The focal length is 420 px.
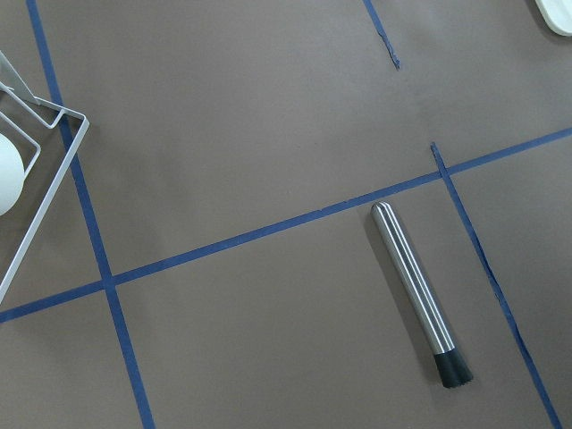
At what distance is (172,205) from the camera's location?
0.44 metres

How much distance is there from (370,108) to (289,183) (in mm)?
145

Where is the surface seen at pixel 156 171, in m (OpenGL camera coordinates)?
(-0.139, 0.049, -0.448)

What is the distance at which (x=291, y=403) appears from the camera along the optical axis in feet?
1.36

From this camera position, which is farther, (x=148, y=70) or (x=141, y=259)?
(x=148, y=70)

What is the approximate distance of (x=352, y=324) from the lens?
44.5 centimetres

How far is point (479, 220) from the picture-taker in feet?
1.65

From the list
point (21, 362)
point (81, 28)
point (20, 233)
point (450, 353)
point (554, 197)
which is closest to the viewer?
point (21, 362)

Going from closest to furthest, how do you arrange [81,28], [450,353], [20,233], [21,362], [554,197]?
[21,362], [20,233], [450,353], [81,28], [554,197]

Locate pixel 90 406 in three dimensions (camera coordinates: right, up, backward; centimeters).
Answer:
(-18.1, -17.5, -38.4)

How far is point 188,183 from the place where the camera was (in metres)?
0.45

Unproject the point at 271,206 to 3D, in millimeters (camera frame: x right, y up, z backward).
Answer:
(-17, 12, -461)

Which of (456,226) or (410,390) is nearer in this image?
(410,390)

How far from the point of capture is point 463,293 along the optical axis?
1.561 ft

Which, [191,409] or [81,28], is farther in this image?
[81,28]

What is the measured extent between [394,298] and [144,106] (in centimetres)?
35.0

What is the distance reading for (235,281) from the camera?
0.43 meters

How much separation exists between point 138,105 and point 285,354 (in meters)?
0.31

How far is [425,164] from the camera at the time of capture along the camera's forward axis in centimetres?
50.8

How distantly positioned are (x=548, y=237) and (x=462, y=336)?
0.575 ft

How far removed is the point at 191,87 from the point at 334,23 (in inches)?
8.09

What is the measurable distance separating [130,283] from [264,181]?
0.579ft

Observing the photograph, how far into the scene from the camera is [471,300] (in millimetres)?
475
